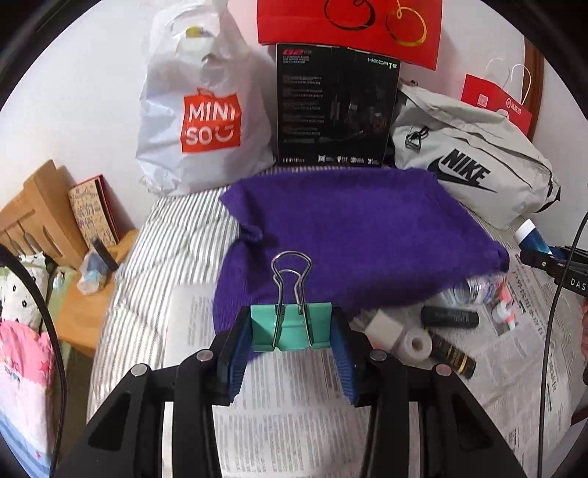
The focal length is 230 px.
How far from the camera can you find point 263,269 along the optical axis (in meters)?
0.230

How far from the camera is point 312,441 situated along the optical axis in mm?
130

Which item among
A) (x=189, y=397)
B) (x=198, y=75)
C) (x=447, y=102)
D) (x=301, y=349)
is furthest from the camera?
(x=447, y=102)

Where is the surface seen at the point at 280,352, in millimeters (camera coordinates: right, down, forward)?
(-9, 86, 186)

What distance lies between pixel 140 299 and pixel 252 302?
0.152 metres

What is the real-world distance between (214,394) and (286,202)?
282mm

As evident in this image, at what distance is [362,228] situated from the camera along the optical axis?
0.930 ft

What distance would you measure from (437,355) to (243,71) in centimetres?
38.7

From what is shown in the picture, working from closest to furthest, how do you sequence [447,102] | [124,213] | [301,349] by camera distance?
[301,349] < [447,102] < [124,213]

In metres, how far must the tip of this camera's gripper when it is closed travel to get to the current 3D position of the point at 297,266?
0.110

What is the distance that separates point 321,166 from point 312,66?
0.195 meters

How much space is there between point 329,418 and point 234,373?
0.125 meters

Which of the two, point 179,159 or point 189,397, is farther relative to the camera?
point 179,159

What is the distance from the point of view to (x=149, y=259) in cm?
25.8

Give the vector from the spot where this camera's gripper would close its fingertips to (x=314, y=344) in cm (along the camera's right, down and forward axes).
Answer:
(1.3, 1.2, -1.9)

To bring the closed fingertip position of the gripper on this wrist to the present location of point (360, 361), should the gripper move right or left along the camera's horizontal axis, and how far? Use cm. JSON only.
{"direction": "right", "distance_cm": 2.5}

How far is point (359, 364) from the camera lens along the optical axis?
6.9 cm

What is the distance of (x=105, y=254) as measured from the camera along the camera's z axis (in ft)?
1.383

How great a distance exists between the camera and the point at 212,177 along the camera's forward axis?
0.329 m

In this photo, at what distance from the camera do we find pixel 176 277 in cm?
24.1

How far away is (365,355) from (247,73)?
0.320m

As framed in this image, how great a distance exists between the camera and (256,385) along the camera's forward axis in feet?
0.539

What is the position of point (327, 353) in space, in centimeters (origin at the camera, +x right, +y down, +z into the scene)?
(3.3, 8.7, 18.4)

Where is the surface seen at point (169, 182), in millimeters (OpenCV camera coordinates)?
(-200, -120, 322)

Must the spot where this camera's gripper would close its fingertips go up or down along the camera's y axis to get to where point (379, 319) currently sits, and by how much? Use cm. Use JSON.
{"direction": "down", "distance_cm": 2.1}

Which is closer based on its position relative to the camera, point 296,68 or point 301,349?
point 301,349

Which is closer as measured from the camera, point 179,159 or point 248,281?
point 248,281
